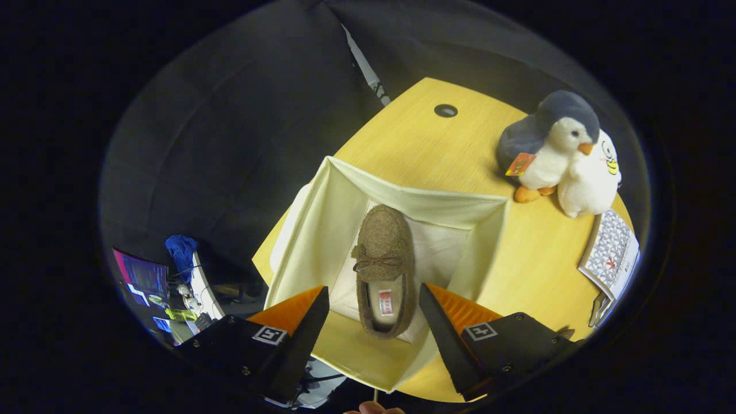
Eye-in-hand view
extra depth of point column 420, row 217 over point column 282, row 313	17.1 cm
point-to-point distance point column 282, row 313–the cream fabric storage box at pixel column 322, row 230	15.3 cm
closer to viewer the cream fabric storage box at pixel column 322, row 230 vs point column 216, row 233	the cream fabric storage box at pixel column 322, row 230
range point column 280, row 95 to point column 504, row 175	70.5 cm
